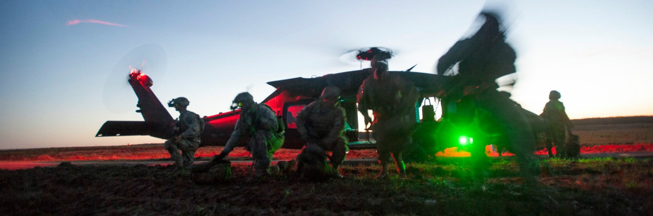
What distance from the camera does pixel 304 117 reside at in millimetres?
5004

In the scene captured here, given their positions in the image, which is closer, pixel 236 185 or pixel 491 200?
pixel 491 200

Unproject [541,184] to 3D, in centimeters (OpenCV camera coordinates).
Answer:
(221, 79, 344)

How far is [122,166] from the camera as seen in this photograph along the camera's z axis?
796 centimetres

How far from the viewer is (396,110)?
4332mm

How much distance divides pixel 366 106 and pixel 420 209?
79.0 inches

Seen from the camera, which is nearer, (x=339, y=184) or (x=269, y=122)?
(x=339, y=184)

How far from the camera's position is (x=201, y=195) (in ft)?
12.4

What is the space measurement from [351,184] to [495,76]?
1.97 m

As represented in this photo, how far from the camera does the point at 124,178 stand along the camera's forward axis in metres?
5.39

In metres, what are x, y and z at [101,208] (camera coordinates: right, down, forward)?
(-2.33, 1.04, 3.45)

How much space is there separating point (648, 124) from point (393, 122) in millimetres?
48966

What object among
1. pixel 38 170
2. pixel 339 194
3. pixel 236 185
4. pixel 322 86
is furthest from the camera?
pixel 322 86

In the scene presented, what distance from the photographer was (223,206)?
3184 mm

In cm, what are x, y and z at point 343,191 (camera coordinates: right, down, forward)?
(18, 90, 357)

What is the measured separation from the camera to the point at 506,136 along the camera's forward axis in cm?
337

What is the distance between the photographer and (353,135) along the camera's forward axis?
31.8ft

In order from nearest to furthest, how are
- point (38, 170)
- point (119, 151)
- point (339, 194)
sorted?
1. point (339, 194)
2. point (38, 170)
3. point (119, 151)

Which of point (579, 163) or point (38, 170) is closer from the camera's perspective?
point (579, 163)

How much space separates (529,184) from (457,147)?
4.50 meters

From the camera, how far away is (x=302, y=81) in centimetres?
1025

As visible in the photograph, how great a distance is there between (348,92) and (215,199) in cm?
649

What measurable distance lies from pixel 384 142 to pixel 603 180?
7.85ft
